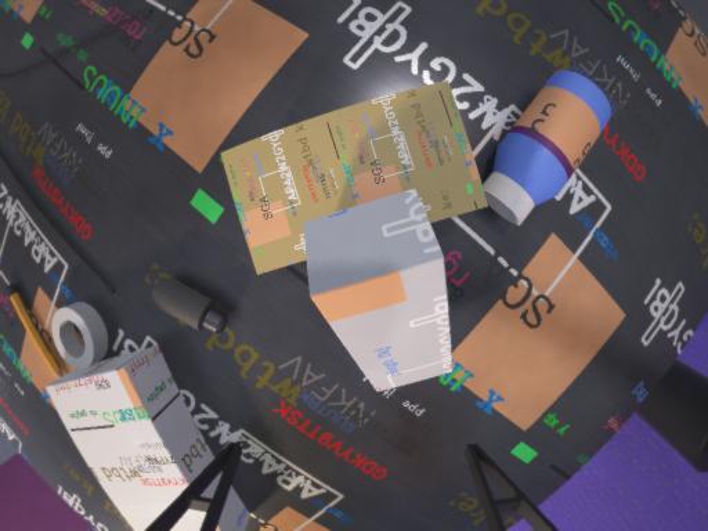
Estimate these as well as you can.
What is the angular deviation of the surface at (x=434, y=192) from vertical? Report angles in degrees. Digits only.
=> 90
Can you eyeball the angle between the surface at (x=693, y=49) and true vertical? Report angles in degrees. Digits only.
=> 90
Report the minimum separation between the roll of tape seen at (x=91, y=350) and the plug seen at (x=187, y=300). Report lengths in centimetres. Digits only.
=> 7.1
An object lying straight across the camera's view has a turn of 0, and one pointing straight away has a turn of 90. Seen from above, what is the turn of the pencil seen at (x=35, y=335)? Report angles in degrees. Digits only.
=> 54
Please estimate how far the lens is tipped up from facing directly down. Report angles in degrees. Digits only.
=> 10
